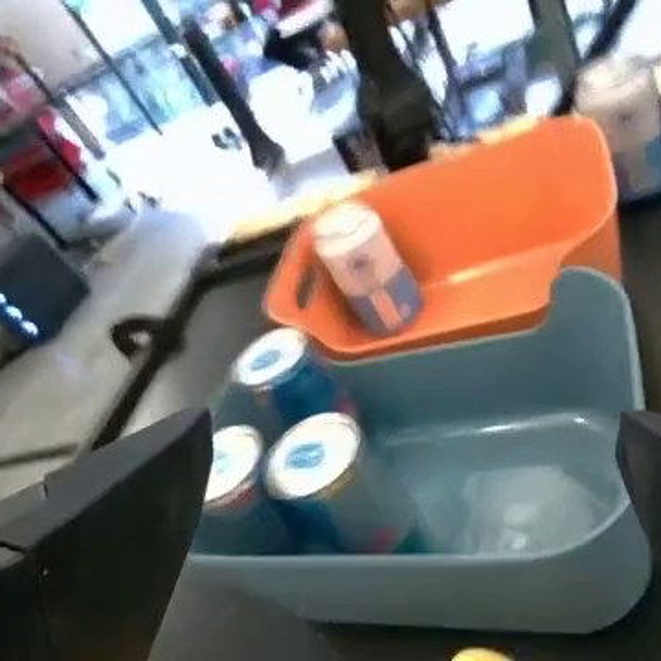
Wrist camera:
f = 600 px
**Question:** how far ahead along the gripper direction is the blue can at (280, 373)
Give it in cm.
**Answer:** Roughly 25.7 centimetres ahead of the tips.

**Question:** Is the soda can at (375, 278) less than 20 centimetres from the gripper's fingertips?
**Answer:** no

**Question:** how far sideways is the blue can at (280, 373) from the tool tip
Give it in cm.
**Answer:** It comes to 6.4 centimetres left.

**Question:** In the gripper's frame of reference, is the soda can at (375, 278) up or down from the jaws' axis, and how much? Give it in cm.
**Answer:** Go 8.0 centimetres down.

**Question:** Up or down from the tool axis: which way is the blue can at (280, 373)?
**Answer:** You'd move down.

